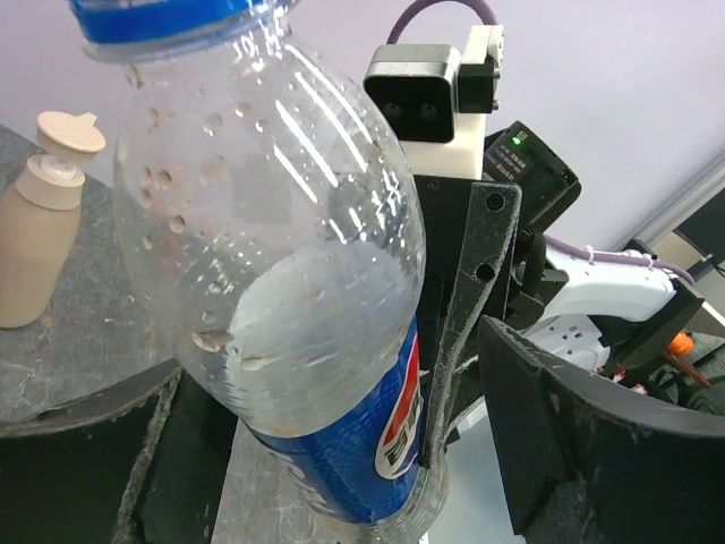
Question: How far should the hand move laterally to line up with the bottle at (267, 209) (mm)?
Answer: left by 13 millimetres

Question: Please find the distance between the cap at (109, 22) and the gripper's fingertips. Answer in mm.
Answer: ~112 millimetres

